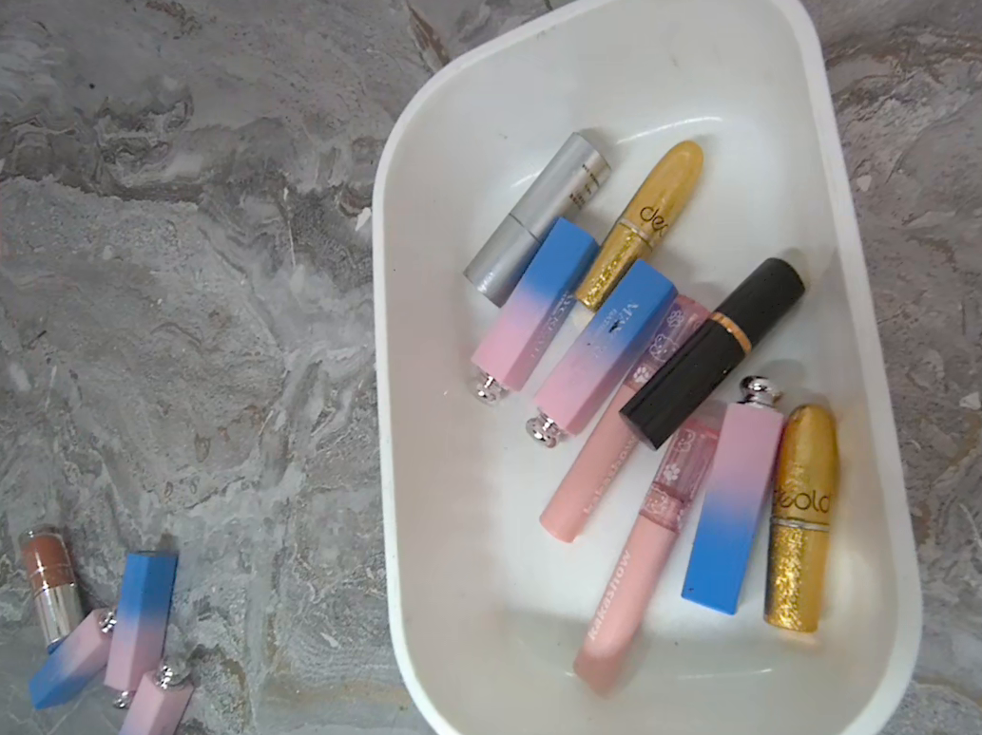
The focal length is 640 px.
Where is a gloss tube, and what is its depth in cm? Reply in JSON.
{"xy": [574, 172], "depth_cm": 27.4}
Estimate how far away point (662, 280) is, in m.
0.26
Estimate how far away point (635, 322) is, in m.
0.26
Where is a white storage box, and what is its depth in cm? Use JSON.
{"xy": [675, 57], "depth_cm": 24.8}
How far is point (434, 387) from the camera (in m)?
0.27
